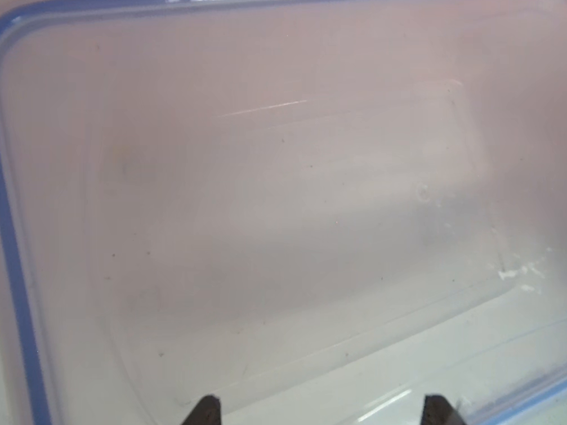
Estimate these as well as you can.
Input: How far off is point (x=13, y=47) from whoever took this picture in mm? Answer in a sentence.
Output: The scene depth at point (x=13, y=47) is 188mm.
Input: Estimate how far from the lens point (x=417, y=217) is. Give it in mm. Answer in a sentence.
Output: Along the camera's viewing axis, point (x=417, y=217) is 214mm out.
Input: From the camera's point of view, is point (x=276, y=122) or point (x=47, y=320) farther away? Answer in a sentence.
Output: Of point (x=47, y=320) and point (x=276, y=122), the one with the larger depth is point (x=276, y=122).
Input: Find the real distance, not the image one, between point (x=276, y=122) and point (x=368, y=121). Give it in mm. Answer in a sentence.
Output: The estimated distance from point (x=368, y=121) to point (x=276, y=122) is 55mm.
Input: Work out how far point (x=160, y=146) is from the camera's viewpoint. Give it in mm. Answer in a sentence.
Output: Along the camera's viewing axis, point (x=160, y=146) is 193mm out.
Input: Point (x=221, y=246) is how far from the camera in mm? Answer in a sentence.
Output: The depth of point (x=221, y=246) is 192mm.
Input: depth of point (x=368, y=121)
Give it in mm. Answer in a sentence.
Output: The z-distance from the camera to point (x=368, y=121) is 217mm.
